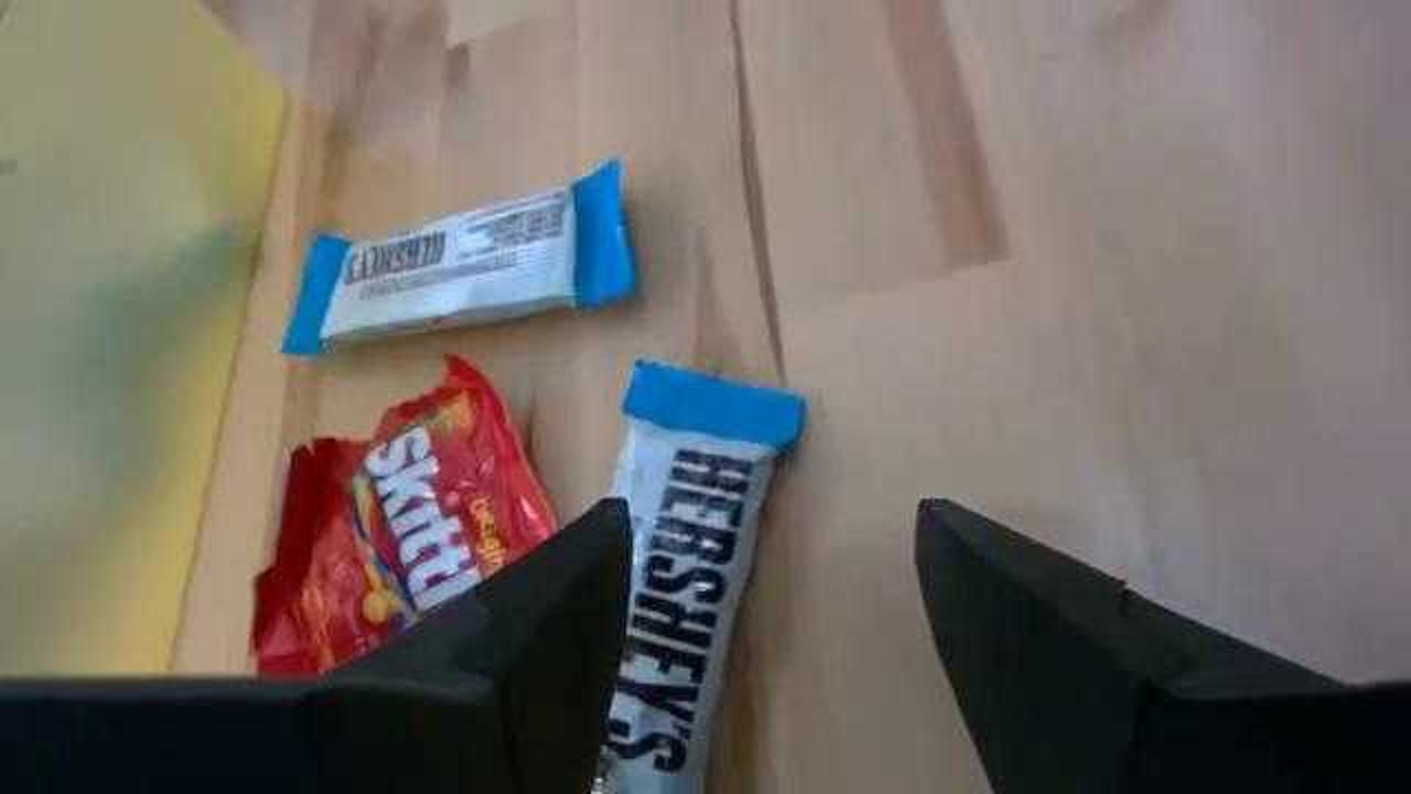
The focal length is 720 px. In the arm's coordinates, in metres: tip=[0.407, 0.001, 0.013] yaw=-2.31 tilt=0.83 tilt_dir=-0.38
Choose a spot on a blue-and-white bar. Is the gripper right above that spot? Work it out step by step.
Blue-and-white bar: at (686, 585)
Spot straight below the gripper: (802, 547)
Offset right in the image ≈ -0.017 m
Offset up in the image ≈ -0.007 m
Image right, in the arm's axes = (cos(yaw), sin(yaw)) = (cos(-2.31), sin(-2.31)) = (-0.674, -0.739)
Image up, in the arm's axes = (-sin(yaw), cos(yaw)) = (0.739, -0.674)
Move = offset right × image right + offset up × image up = -0.017 × (-0.674, -0.739) + (-0.007) × (0.739, -0.674) = (0.006, 0.017) m
New position = tip + move = (0.407, 0.001) + (0.006, 0.017) = (0.413, 0.018) m
Distance to move = √(0.006² + 0.017²) = 0.018 m
Lined up (within 0.02 m)? 0.018 < 0.02, so yes
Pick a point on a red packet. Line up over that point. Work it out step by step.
Red packet: at (408, 541)
Spot straight below the gripper: (802, 547)
Offset right in the image ≈ -0.078 m
Offset up in the image ≈ 0.005 m
Image right, in the arm's axes = (cos(yaw), sin(yaw)) = (cos(-2.31), sin(-2.31)) = (-0.674, -0.739)
Image up, in the arm's axes = (-sin(yaw), cos(yaw)) = (0.739, -0.674)
Move = offset right × image right + offset up × image up = -0.078 × (-0.674, -0.739) + 0.005 × (0.739, -0.674) = (0.056, 0.054) m
New position = tip + move = (0.407, 0.001) + (0.056, 0.054) = (0.463, 0.055) m
Distance to move = √(0.056² + 0.054²) = 0.078 m
Lined up before the move (within 0.02 m)? 0.078 ≥ 0.02, so no
